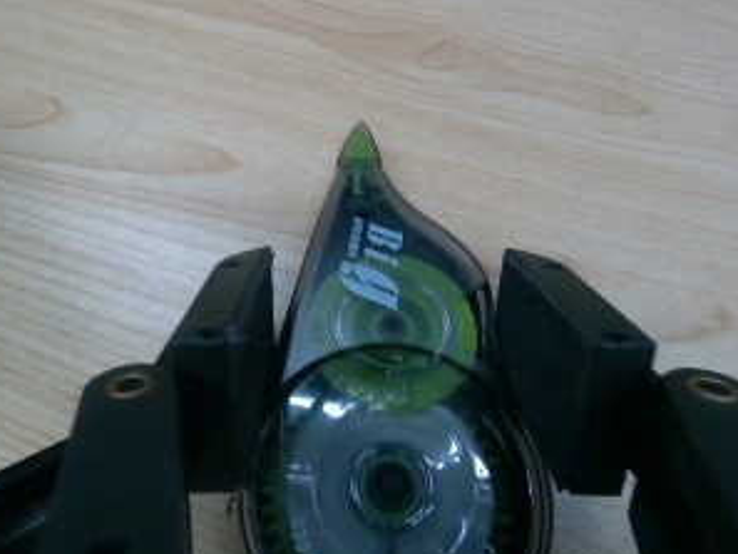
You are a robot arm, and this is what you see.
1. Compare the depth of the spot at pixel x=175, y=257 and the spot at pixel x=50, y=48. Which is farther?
the spot at pixel x=50, y=48
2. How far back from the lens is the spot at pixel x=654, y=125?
14.8 cm
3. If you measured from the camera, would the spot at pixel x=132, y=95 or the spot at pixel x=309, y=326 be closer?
the spot at pixel x=309, y=326
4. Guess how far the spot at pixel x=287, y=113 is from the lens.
14.2 cm
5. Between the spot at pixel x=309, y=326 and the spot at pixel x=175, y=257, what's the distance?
4.9 cm
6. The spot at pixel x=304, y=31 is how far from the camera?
15.9 cm
